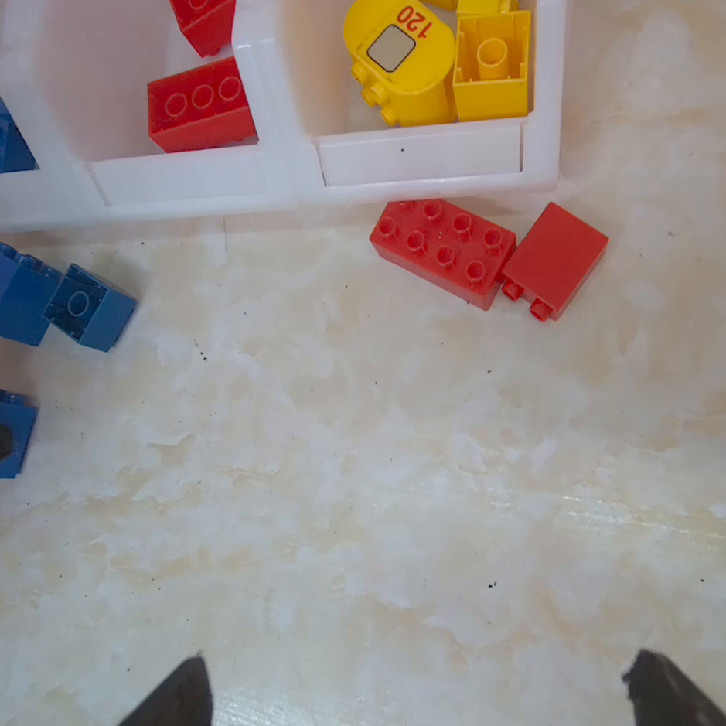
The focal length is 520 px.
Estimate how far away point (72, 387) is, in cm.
29.7
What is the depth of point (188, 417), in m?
0.278
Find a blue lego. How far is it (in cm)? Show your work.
Location: (91, 311)
Endpoints: (55, 291), (122, 330)
Size in the image = sqrt((122 - 55)^2 + (330 - 291)^2) = 78 px
Physical size: about 4.0 cm
Distance = focal length * physical size / size in the image = 520 * 4.0 / 78 = 26.7 cm
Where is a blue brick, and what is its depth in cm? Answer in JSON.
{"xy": [4, 295], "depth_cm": 27.8}
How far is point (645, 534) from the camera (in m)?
0.223
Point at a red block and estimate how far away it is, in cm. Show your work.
Location: (451, 247)
Endpoints: (384, 212), (501, 273)
Size in the image = sqrt((501 - 384)^2 + (273 - 212)^2) = 132 px
Physical size: about 6.4 cm
Distance = focal length * physical size / size in the image = 520 * 6.4 / 132 = 25.2 cm
